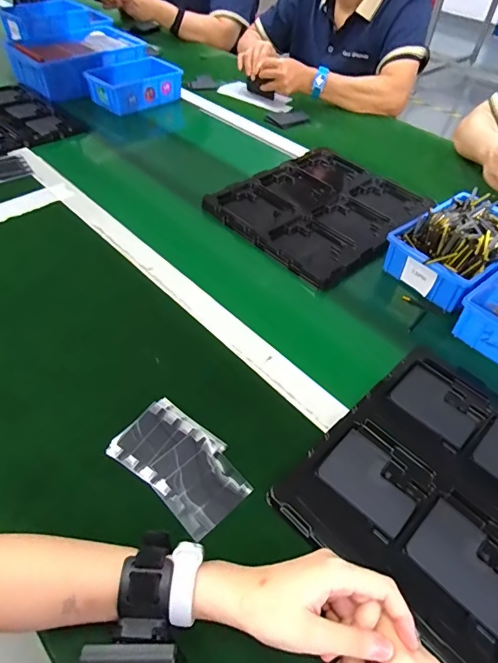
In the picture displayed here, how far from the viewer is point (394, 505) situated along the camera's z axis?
405 millimetres

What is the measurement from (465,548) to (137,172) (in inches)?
34.92

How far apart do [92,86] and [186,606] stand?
3.609 ft

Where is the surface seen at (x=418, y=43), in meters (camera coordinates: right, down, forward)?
(0.413, -0.700, 1.033)

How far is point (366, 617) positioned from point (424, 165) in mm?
959

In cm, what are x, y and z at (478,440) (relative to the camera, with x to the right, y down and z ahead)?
(24.7, 11.8, 45.8)

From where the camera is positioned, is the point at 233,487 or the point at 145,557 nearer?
the point at 145,557

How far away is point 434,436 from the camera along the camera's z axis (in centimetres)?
46.1

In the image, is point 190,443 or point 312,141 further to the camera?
point 312,141

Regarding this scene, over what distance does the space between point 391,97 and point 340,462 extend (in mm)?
962

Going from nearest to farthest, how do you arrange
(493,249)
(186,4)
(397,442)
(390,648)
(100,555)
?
1. (390,648)
2. (100,555)
3. (397,442)
4. (493,249)
5. (186,4)

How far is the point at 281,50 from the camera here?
4.171 ft

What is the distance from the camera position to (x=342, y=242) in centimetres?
68.1

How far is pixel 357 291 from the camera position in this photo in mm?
682

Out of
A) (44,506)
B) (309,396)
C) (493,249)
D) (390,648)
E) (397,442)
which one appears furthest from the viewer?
(493,249)

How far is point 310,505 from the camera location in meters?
0.40

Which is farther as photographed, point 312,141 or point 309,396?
point 312,141

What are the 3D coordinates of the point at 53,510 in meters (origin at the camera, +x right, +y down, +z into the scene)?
(-0.184, 0.168, 0.399)

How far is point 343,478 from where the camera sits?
421 mm

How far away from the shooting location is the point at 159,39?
1448 mm

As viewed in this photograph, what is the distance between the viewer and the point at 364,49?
1096 mm

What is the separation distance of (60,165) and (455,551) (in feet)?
3.16

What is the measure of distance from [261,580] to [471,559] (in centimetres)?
20.3
